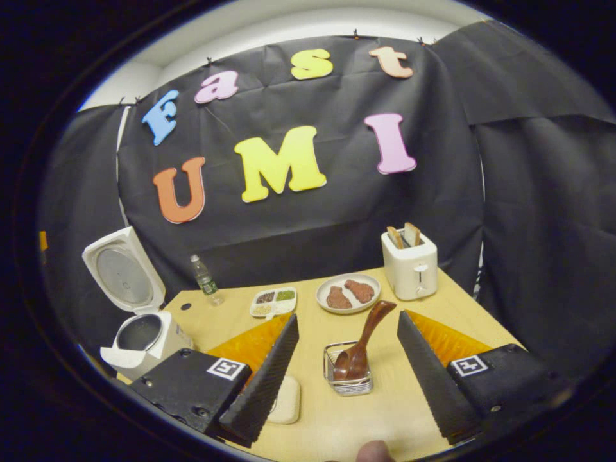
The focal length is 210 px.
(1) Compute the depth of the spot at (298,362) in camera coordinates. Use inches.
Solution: That's 14.5 in.
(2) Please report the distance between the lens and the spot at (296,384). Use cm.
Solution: Looks like 28.2 cm.
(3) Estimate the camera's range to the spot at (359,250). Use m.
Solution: Estimated at 0.821 m.
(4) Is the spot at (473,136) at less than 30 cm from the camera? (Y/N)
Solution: N
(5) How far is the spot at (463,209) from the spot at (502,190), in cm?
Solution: Looks like 22.7 cm.
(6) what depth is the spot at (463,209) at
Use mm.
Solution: 744 mm, roughly.
